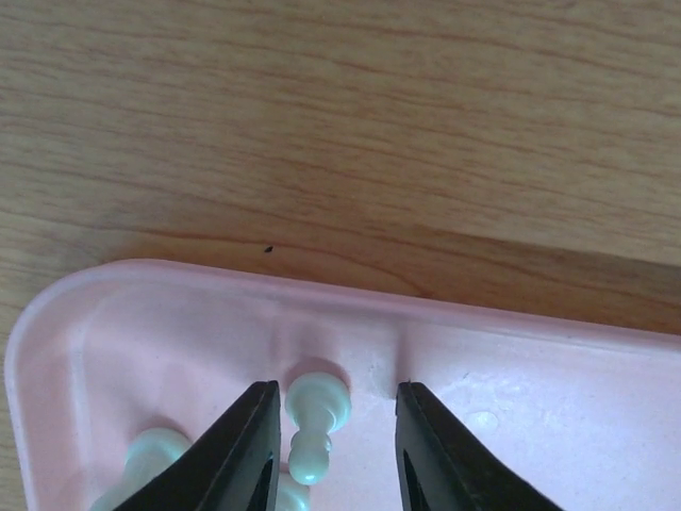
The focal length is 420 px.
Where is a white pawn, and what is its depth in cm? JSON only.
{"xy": [317, 405], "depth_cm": 9.6}
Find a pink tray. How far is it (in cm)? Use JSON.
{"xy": [131, 346], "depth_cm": 10.1}
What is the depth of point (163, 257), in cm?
9.5
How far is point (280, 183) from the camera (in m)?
0.087
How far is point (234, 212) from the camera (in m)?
0.090
